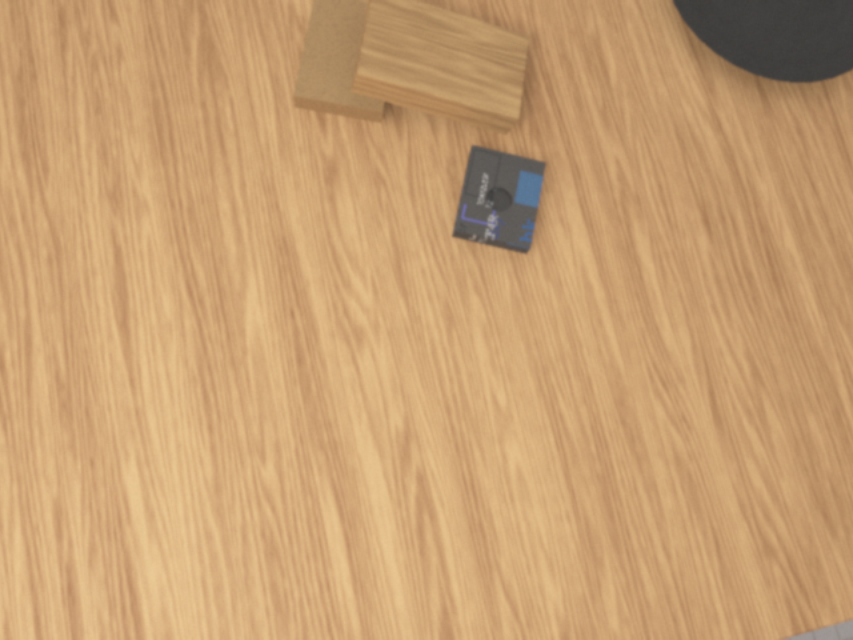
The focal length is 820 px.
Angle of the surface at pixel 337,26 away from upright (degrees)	90
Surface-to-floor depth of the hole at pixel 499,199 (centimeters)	0.8
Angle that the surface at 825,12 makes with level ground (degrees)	1
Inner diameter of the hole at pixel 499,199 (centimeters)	2.4
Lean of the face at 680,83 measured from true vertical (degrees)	90
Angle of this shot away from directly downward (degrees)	16
